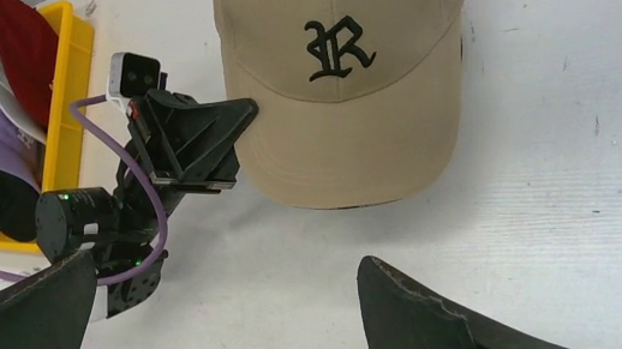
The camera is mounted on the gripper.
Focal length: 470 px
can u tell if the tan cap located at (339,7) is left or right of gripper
I'd say right.

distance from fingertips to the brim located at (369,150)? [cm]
Something like 20.4cm.

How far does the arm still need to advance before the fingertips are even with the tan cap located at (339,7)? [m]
Around 0.192m to go.

